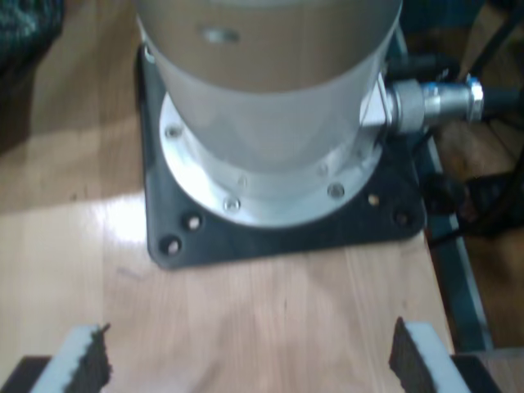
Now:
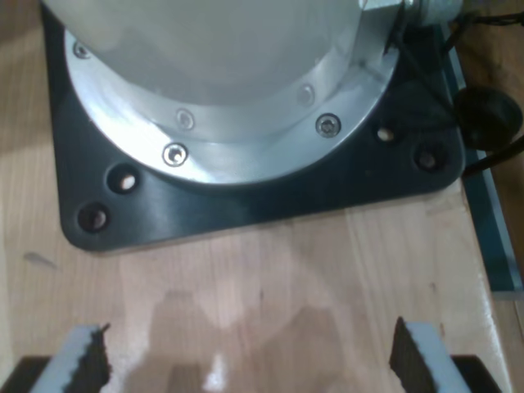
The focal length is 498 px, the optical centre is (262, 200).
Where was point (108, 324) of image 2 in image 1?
[175, 321]
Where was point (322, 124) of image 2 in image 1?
[332, 190]
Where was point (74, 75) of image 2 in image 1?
[164, 148]
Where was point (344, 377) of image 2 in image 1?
[341, 365]
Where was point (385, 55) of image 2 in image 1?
[373, 149]
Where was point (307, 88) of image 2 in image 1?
[323, 166]
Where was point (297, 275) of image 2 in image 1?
[310, 292]
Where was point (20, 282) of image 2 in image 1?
[113, 289]
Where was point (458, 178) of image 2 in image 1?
[422, 231]
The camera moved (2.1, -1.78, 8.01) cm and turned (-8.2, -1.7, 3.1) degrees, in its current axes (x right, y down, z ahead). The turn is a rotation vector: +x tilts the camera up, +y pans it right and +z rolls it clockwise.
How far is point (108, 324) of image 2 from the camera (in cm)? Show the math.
Same point in image 1: (175, 321)
Lens distortion: small
Corrected for the turn = (175, 321) rotated by (8.2, 1.7, -3.1) degrees = (197, 251)
Disparity in x = 197 - 108 = 89 px
Pixels from centre = 197 - 262 = -65 px
Depth = (focal length · move right - pixels from centre · move ahead) / disparity = (498 · 2.1 - (-65) · 8.01) / 89 = (1045.8 - (-520.65)) / 89 = 1566.45 / 89 = 17.6 cm
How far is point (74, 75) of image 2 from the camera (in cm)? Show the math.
Same point in image 1: (164, 148)
Lens distortion: small
Corrected for the turn = (164, 148) rotated by (8.2, 1.7, -3.1) degrees = (172, 80)
Disparity in x = 172 - 74 = 98 px
Pixels from centre = 172 - 262 = -90 px
Depth = (focal length · move right - pixels from centre · move ahead) / disparity = (498 · 2.1 - (-90) · 8.01) / 98 = (1045.8 - (-720.9)) / 98 = 1766.7 / 98 = 18.0 cm
